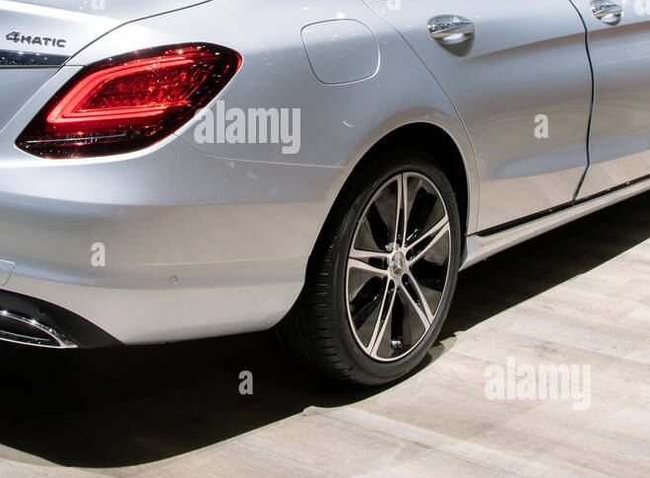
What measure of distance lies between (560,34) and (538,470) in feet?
4.93

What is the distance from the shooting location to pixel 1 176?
243 cm

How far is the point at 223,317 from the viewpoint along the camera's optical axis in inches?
105

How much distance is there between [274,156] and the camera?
2638 millimetres

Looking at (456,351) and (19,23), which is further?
(456,351)

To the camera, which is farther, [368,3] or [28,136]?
[368,3]

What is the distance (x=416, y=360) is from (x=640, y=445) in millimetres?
645

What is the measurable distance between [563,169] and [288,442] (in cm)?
145

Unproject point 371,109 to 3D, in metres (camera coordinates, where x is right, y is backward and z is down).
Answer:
(0.12, -2.88, -0.32)

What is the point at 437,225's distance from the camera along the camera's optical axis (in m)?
3.27

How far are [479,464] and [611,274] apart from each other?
1755 mm

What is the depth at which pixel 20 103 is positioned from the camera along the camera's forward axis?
7.97ft

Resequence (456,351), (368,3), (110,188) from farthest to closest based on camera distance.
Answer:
(456,351) → (368,3) → (110,188)

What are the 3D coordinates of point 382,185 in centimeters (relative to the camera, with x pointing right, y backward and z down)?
(15, -301, -14)

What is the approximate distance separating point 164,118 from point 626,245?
285 cm

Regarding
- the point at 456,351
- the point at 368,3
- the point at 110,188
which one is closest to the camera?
the point at 110,188

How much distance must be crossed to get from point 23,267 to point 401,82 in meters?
1.11

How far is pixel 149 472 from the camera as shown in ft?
8.97

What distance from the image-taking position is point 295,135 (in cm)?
268

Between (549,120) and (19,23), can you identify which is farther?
(549,120)

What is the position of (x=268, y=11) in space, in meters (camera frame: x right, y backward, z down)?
(-0.13, -2.69, -0.54)

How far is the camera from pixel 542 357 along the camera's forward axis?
3.54 metres

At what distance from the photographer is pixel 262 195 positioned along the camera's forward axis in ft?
8.63
